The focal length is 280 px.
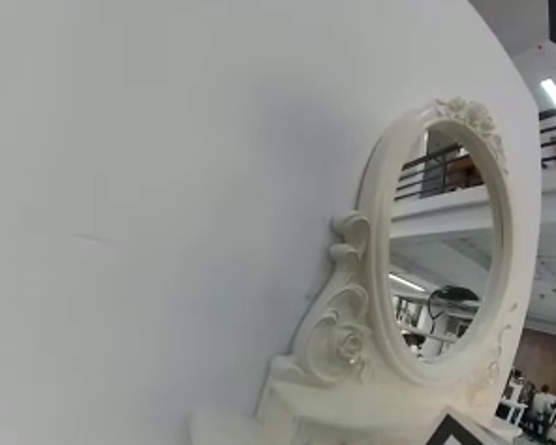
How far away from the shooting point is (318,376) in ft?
1.530

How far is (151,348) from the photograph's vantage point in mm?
410

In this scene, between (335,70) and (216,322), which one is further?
(335,70)

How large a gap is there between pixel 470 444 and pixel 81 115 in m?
0.625

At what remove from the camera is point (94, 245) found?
0.408 metres

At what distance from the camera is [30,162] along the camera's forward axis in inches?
15.41

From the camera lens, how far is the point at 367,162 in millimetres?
611

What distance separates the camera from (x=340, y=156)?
0.591 metres

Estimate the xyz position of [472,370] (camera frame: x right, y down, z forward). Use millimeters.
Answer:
(529, 341, 625)

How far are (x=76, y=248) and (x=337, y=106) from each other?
0.560 meters

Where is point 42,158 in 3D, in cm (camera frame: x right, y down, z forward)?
(-38.4, -13.8, 39.9)

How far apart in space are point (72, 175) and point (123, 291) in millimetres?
217

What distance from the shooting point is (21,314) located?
34.1 cm

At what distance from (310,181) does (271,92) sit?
183mm

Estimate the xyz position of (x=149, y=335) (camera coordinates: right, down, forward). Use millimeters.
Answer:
(-214, 180, 413)

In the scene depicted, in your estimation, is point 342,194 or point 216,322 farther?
point 342,194

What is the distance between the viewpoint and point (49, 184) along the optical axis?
39.8 cm

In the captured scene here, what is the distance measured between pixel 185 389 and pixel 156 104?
510 millimetres

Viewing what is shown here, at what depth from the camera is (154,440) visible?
0.376 m

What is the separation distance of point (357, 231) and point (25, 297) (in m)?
0.597

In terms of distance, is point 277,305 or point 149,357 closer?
point 149,357
